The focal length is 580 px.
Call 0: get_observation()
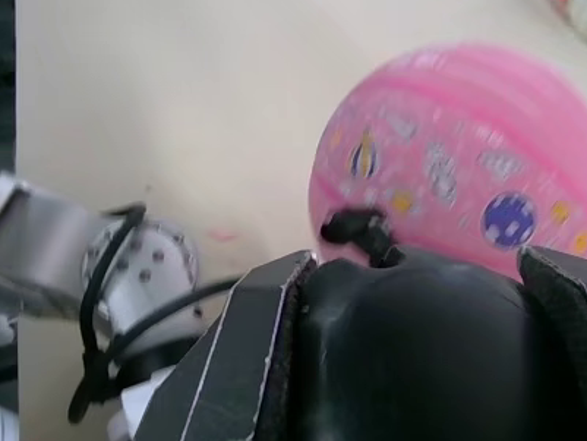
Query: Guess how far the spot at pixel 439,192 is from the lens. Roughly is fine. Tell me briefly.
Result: Close to 264 mm.
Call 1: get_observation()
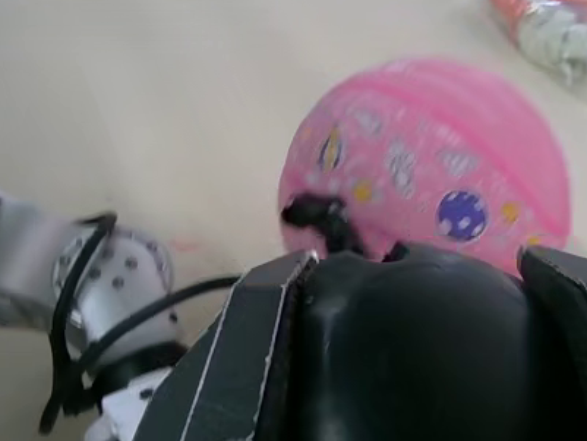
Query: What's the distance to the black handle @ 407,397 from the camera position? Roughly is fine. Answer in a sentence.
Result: I'd estimate 66 mm.
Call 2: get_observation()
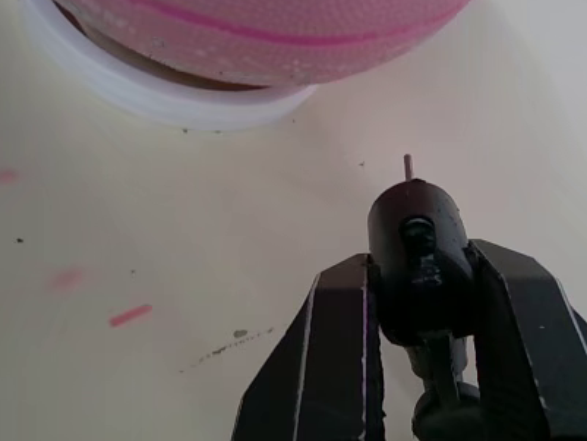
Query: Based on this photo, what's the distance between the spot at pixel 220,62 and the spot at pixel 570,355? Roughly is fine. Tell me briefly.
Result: Roughly 117 mm in a straight line.
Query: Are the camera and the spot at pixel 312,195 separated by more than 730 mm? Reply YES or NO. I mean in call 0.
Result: NO
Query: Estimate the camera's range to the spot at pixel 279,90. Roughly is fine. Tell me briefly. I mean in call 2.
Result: About 224 mm.
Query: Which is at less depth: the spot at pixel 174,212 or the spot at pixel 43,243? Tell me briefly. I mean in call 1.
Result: the spot at pixel 43,243
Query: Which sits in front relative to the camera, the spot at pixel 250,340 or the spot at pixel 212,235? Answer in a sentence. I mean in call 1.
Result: The spot at pixel 250,340 is closer to the camera.
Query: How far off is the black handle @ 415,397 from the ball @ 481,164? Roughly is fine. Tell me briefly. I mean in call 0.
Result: About 213 mm, straight-line.
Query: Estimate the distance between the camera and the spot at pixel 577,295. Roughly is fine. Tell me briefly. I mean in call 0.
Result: Roughly 68 mm from the viewpoint.
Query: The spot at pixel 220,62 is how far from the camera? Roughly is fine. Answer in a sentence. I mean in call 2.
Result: I'd say 152 mm.
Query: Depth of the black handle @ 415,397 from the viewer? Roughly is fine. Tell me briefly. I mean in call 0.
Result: Somewhere near 65 mm.
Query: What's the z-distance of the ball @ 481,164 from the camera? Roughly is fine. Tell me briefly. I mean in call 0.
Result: Maybe 259 mm.
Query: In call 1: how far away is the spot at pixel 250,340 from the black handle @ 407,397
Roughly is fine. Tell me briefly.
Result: Estimated: 20 mm.
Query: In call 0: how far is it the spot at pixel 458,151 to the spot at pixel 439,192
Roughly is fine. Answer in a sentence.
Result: That's roughly 21 mm.
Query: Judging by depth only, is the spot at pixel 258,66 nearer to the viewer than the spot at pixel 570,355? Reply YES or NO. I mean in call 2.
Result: NO
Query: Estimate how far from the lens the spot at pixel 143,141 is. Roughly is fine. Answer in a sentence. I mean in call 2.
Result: It's about 212 mm away.
